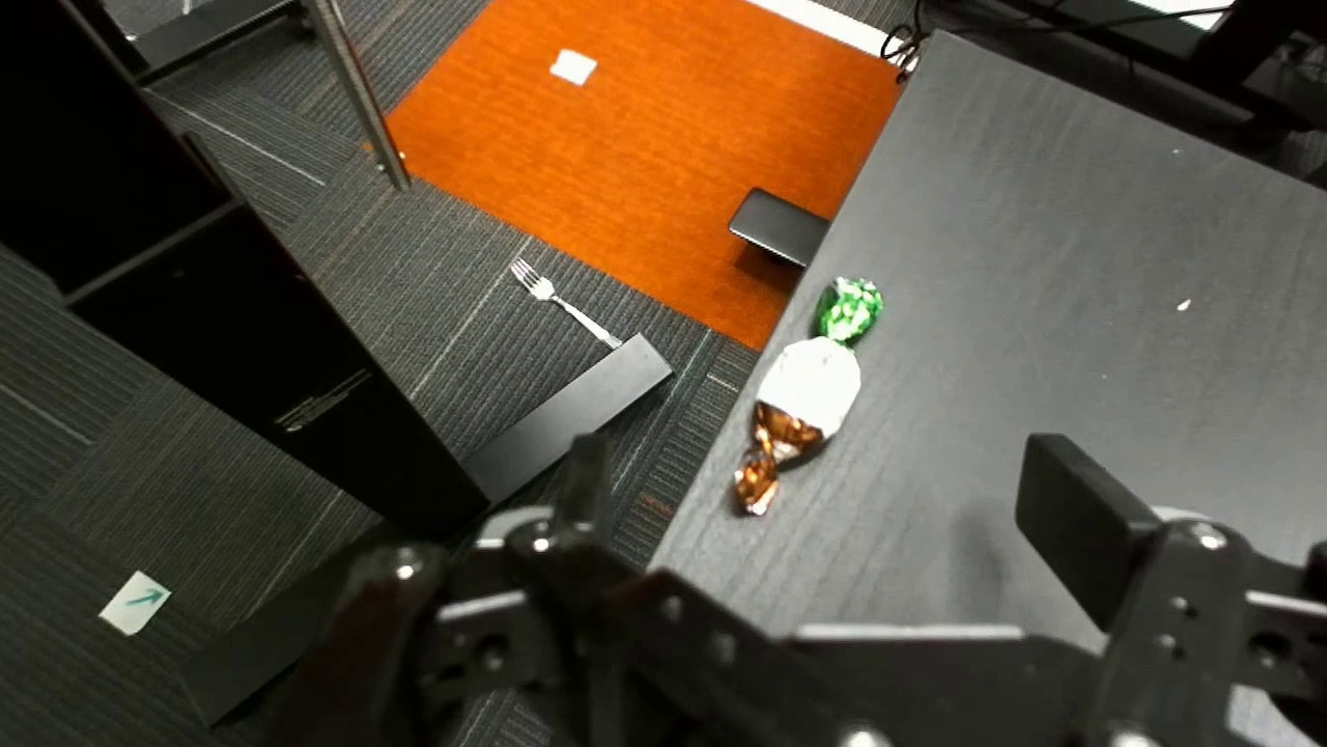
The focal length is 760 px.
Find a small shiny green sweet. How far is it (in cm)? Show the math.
Location: (850, 307)
Edges: (824, 290), (869, 327)
Size in the image = √((869 − 824)² + (327 − 290)²) = 58 px
True size ≈ 1.5 cm
Depth = focal length × true size ÷ size in the image = 760 × 1.5 ÷ 58 = 19.7 cm
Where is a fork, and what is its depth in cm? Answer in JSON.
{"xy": [536, 283], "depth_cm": 105.0}
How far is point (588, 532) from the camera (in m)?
0.121
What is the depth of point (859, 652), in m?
0.093
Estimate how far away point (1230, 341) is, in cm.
20.2
